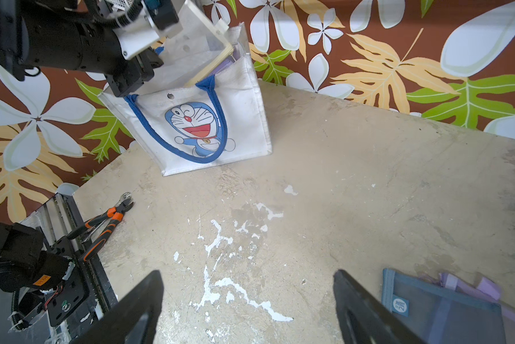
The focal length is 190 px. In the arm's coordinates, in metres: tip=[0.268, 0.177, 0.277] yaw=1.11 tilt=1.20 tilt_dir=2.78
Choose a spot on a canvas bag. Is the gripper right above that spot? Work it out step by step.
Canvas bag: at (220, 106)
Spot straight below the gripper: (287, 330)
Gap right in the picture ≈ -0.073 m
Gap up in the picture ≈ 0.301 m
Picture right, in the arm's axes = (cos(yaw), sin(yaw)) = (cos(1.11), sin(1.11)) = (0.445, 0.896)
Picture up, in the arm's axes = (-sin(yaw), cos(yaw)) = (-0.896, 0.445)
Move = gap right × picture right + gap up × picture up = -0.073 × (0.445, 0.896) + 0.301 × (-0.896, 0.445) = (-0.302, 0.069) m
Goal = tip + move = (0.268, 0.177) + (-0.302, 0.069) = (-0.034, 0.246) m
Distance to move = √((-0.302)² + 0.069²) = 0.310 m
Lined up (within 0.02 m)? 0.310 ≥ 0.02, so no
